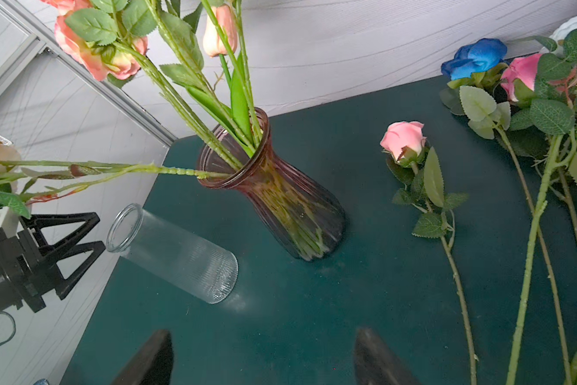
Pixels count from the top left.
(1) Coming at the dark vase from the side nearest the gripper: is that from the left or right in the image?
Solution: Left.
(2) If the gripper must avoid moving toward the dark vase, should it shift right or left in the camera image?
Solution: Left.
